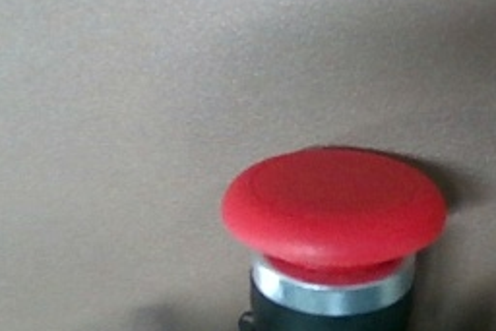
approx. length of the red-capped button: 4cm
